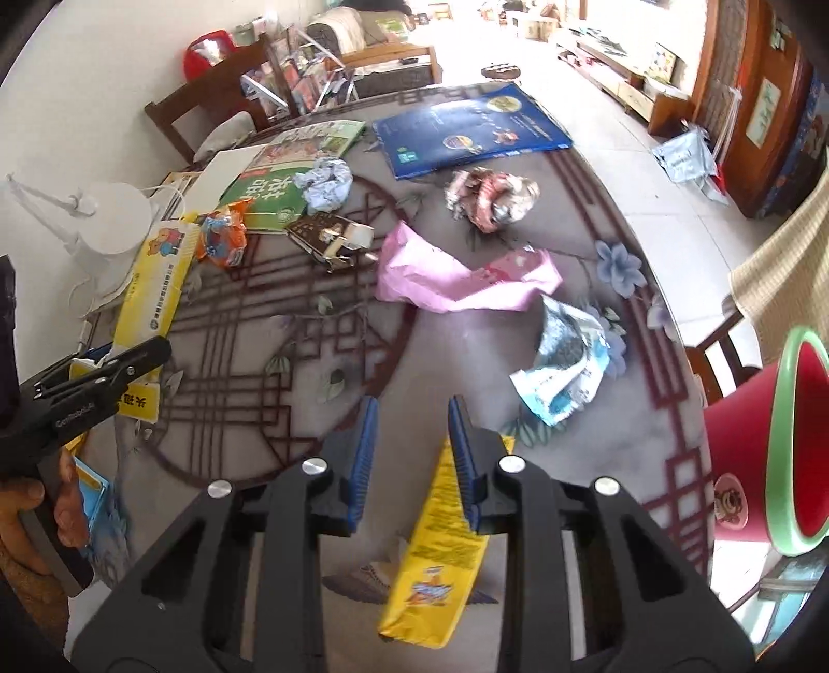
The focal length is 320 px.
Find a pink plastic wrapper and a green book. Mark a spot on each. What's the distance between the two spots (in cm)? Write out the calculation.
Pink plastic wrapper: pixel (415, 272), depth ≈ 24.5 cm
Green book: pixel (291, 152), depth ≈ 42.8 cm
Offset in the image plane ≈ 30.2 cm
Depth offset = 42.8 - 24.5 = 18.3 cm
Total distance = sqrt(offset in the image plane^2 + depth offset^2) = sqrt(30.2^2 + 18.3^2) = 35.3 cm
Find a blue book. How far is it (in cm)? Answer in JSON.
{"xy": [502, 122], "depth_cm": 38.7}
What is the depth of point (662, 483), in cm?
16.8
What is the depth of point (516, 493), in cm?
6.7
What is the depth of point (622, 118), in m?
1.630
